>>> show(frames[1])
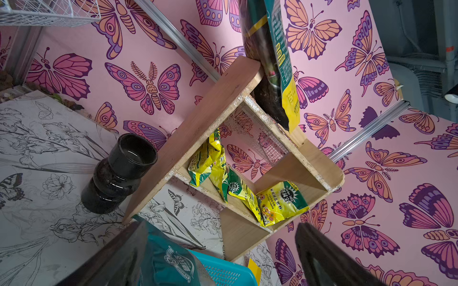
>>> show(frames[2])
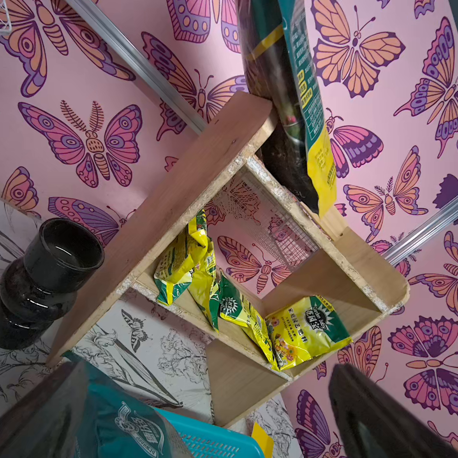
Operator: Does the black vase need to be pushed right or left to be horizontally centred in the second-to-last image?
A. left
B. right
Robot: B
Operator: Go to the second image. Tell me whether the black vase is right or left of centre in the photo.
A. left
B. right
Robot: A
